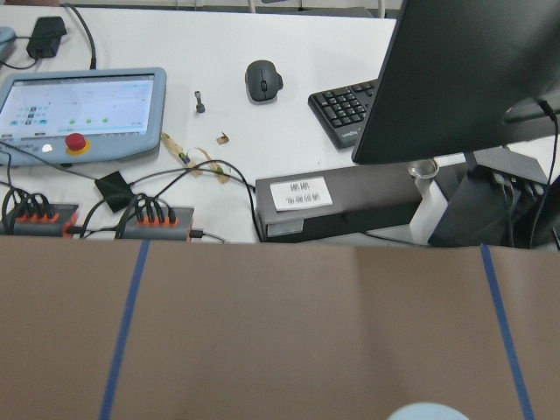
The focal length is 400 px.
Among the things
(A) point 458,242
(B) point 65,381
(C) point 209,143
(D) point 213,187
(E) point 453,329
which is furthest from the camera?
(C) point 209,143

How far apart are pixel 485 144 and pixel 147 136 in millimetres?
511

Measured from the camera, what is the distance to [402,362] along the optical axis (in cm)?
40.6

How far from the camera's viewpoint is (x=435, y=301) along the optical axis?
17.49 inches

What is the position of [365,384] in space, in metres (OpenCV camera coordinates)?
(0.082, 0.171, 0.393)

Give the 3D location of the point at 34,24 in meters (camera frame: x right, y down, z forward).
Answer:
(-0.552, -0.412, 0.901)

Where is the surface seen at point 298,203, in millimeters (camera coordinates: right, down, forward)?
(24, -7, 560)

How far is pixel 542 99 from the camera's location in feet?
1.555

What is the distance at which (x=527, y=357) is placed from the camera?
41.2cm

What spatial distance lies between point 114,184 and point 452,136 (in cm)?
49.8

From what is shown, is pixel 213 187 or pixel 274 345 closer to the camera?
pixel 274 345

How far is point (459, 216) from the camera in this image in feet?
1.936

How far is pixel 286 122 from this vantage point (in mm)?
751

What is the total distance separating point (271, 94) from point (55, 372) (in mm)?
574

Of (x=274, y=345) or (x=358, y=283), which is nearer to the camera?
(x=274, y=345)

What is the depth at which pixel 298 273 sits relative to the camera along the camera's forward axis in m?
0.459

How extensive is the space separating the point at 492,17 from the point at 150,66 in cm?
67.0

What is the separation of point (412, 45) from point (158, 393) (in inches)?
15.76

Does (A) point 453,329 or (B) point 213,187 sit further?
(B) point 213,187

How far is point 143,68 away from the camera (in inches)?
30.41

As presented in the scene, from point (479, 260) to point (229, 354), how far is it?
305 millimetres

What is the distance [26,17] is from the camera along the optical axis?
3.021ft

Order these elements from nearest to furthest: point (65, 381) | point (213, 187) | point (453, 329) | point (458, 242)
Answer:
point (65, 381), point (453, 329), point (458, 242), point (213, 187)
